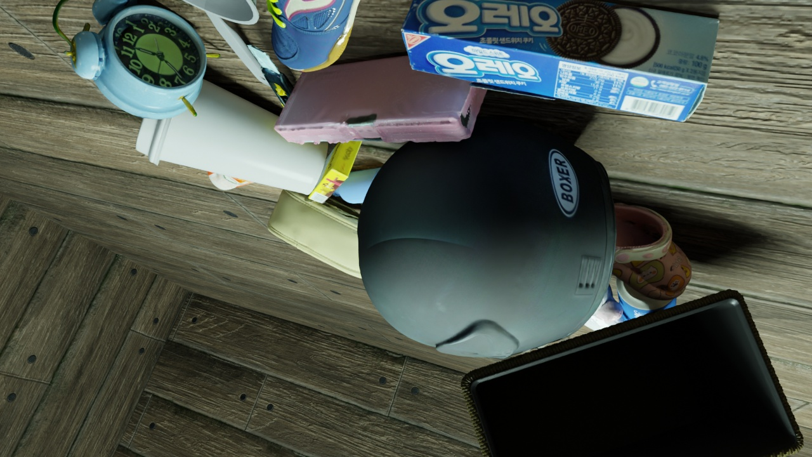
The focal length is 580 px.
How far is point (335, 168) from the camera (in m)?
0.809
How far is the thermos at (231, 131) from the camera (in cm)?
76.5
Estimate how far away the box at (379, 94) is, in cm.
57.5
